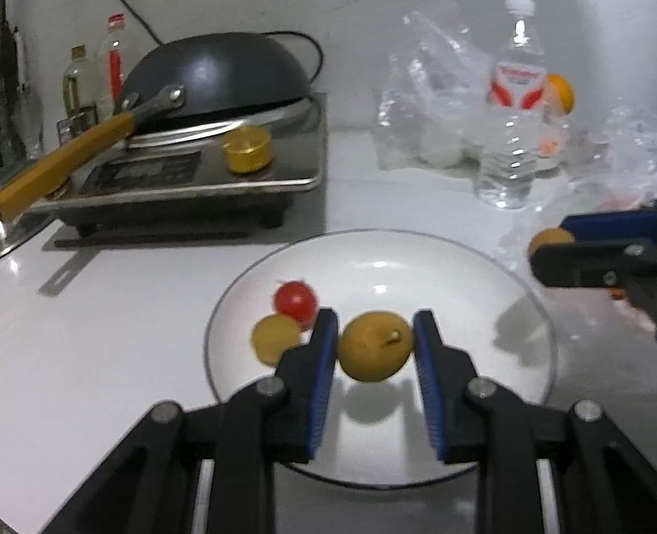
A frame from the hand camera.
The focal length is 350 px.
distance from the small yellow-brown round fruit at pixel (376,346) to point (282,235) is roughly 21.8 cm
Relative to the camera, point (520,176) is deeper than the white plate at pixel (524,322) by 15.1 cm.
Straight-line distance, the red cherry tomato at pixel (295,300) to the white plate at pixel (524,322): 12.7 cm.
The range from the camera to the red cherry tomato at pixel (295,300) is 19.2 cm.
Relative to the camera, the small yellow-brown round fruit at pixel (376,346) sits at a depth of 10.8 cm.
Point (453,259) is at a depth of 22.1 cm.
